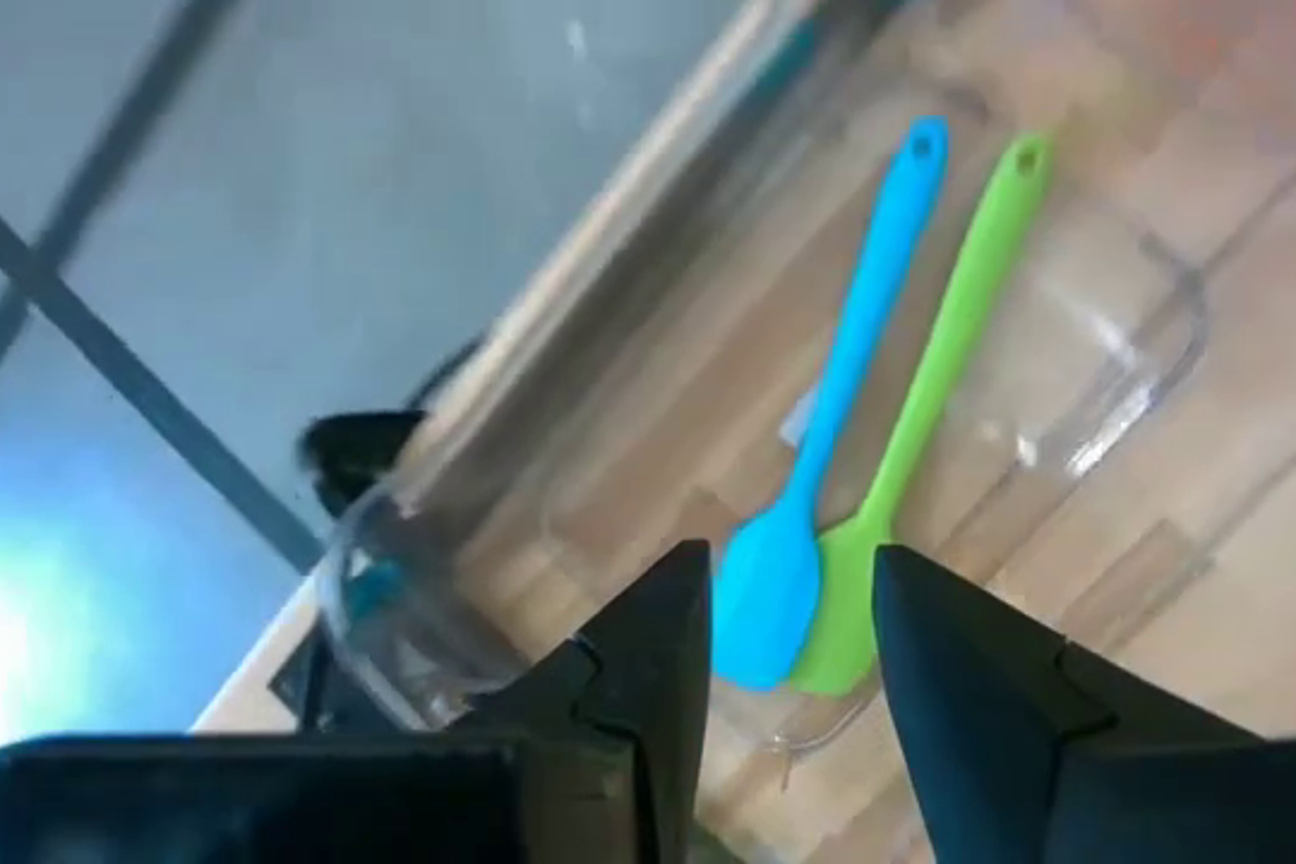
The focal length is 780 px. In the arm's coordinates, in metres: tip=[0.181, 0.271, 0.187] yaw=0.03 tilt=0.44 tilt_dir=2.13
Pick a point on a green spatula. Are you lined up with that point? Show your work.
Green spatula: pixel (831, 668)
Going straight down, the gripper lands at: (866, 507)
Gap right in the image ≈ -0.013 m
Gap up in the image ≈ -0.059 m
Image right, in the arm's axes = (cos(yaw), sin(yaw)) = (cos(0.03), sin(0.03)) = (1.000, 0.030)
Image up, in the arm's axes = (-sin(yaw), cos(yaw)) = (-0.030, 1.000)
Move = gap right × image right + gap up × image up = -0.013 × (1.000, 0.030) + (-0.059) × (-0.030, 1.000) = (-0.011, -0.059) m
Goal = tip + move = (0.181, 0.271) + (-0.011, -0.059) = (0.170, 0.212) m
Distance to move = √((-0.011)² + (-0.059)²) = 0.060 m
Lined up (within 0.02 m)? 0.060 ≥ 0.02, so no
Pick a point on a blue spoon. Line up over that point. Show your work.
Blue spoon: pixel (769, 572)
Going straight down, the gripper lands at: (866, 507)
Gap right in the image ≈ -0.034 m
Gap up in the image ≈ -0.023 m
Image right, in the arm's axes = (cos(yaw), sin(yaw)) = (cos(0.03), sin(0.03)) = (1.000, 0.030)
Image up, in the arm's axes = (-sin(yaw), cos(yaw)) = (-0.030, 1.000)
Move = gap right × image right + gap up × image up = -0.034 × (1.000, 0.030) + (-0.023) × (-0.030, 1.000) = (-0.033, -0.024) m
Goal = tip + move = (0.181, 0.271) + (-0.033, -0.024) = (0.148, 0.247) m
Distance to move = √((-0.033)² + (-0.024)²) = 0.041 m
Lined up already (within 0.02 m)? 0.041 ≥ 0.02, so no
